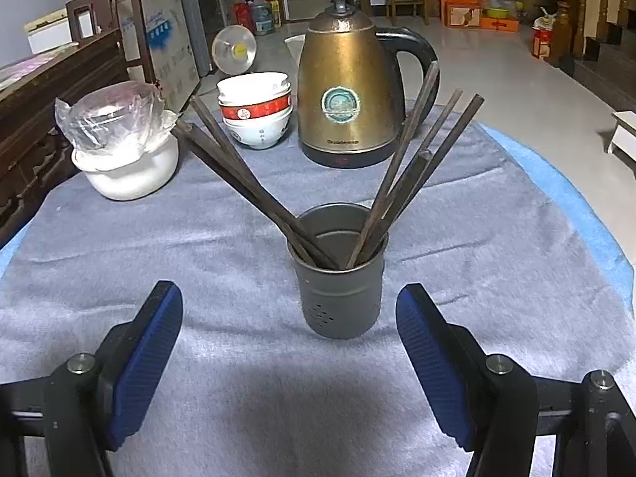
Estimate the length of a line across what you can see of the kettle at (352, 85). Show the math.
True span ≈ 21.4 cm
Edges: (317, 163), (378, 28)
Span in pixels = √((378 - 317)² + (163 - 28)²) = 148 px
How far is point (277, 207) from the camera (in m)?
0.283
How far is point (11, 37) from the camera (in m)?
1.509
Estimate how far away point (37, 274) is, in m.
0.441
